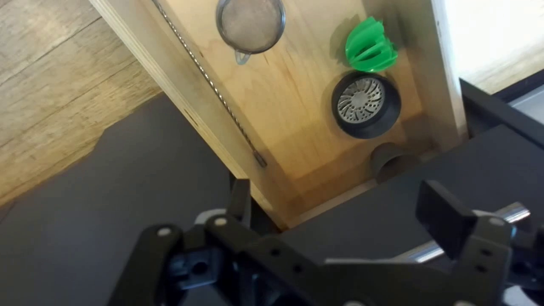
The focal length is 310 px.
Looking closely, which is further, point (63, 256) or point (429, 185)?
point (63, 256)

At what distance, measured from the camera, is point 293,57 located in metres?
0.383

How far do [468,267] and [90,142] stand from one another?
118.4cm

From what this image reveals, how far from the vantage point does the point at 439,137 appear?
1.502 ft

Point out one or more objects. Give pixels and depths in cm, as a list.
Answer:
- dark round container (389, 113): 42.4 cm
- pulled-out drawer (289, 111): 42.5 cm

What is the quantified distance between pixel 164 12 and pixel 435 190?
0.314 metres

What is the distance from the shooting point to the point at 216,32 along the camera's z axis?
1.153 feet

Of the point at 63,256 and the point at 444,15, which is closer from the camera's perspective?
the point at 444,15

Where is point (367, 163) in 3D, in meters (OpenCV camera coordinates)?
(0.152, 0.015, 0.504)

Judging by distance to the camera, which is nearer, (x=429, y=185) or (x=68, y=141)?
(x=429, y=185)

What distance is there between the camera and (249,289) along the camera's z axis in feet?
0.321

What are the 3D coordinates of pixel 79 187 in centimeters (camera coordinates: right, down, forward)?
(-45.4, 7.7, 72.7)

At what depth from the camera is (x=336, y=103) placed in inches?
16.20

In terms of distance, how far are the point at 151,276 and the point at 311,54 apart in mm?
346

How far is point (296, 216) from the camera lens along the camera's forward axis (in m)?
0.522

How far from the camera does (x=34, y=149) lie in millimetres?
1040

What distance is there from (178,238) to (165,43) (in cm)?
27.4

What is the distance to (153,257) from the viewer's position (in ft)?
0.309
